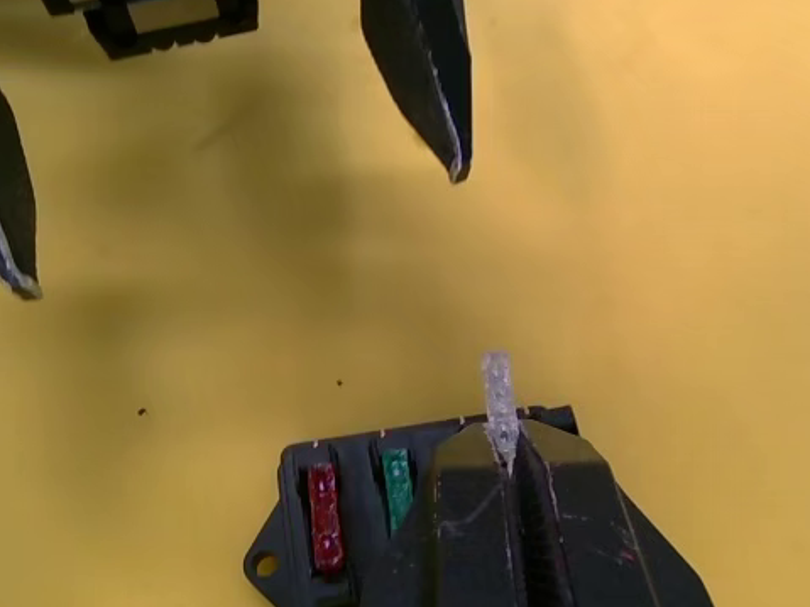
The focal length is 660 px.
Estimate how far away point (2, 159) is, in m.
0.121
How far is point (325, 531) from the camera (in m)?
0.136
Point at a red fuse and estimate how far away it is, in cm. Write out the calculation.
Pixel: (328, 546)
Edges: (322, 465), (330, 573)
Size in pixels = sqrt((330 - 322)^2 + (573 - 465)^2) = 108 px
Physical size: about 2.2 cm
Depth = focal length * physical size / size in pixels = 660 * 2.2 / 108 = 13.4 cm
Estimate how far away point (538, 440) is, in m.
0.087
